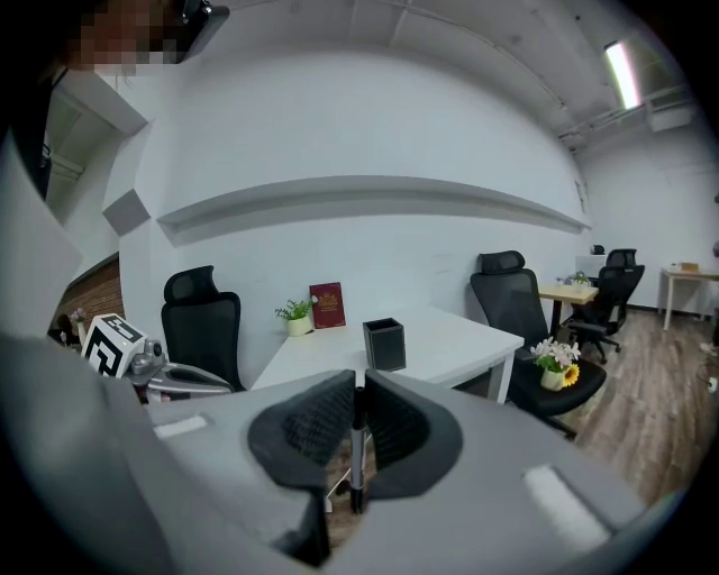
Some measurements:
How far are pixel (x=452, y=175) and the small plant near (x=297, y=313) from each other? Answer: 115.2 cm.
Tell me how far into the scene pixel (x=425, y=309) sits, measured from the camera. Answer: 93.8 cm.
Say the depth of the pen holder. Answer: 38.6 cm.
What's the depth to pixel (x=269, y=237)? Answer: 82.5 cm.
